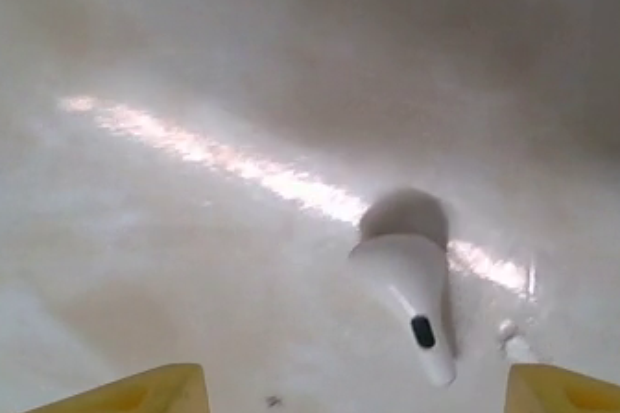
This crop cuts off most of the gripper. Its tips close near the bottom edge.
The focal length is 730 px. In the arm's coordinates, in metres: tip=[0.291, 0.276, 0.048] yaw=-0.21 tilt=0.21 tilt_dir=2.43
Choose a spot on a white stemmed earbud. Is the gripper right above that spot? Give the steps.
White stemmed earbud: pixel (403, 266)
Going straight down, the gripper lands at: (392, 263)
Gap right in the picture ≈ 0.002 m
Gap up in the picture ≈ 0.000 m
Picture right, in the arm's axes = (cos(yaw), sin(yaw)) = (cos(-0.21), sin(-0.21)) = (0.978, -0.208)
Picture up, in the arm's axes = (-sin(yaw), cos(yaw)) = (0.208, 0.978)
Move = gap right · picture right + gap up · picture up = 0.002 · (0.978, -0.208) + 0.000 · (0.208, 0.978) = (0.002, 0.000) m
New position = tip + move = (0.291, 0.276) + (0.002, 0.000) = (0.293, 0.276) m
Distance to move = √(0.002² + 0.000²) = 0.002 m
Lined up (within 0.02 m)? 0.002 < 0.02, so yes
